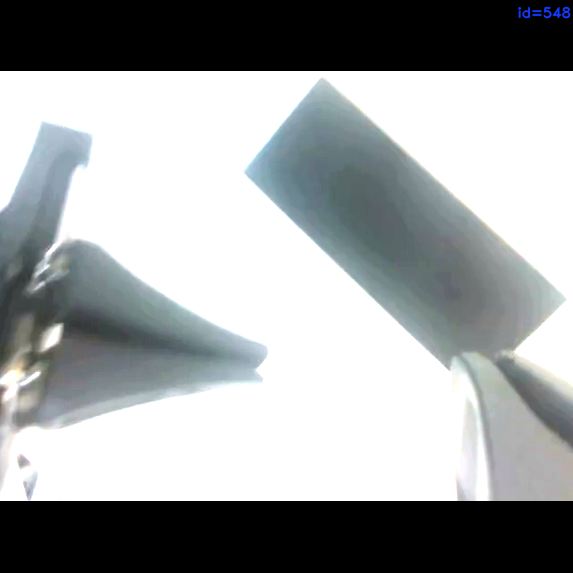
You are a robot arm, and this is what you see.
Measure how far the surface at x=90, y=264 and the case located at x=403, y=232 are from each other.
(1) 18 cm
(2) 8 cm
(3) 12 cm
1
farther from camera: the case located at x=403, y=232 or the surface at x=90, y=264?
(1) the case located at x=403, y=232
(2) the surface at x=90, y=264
1
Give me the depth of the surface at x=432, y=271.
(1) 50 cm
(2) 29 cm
2
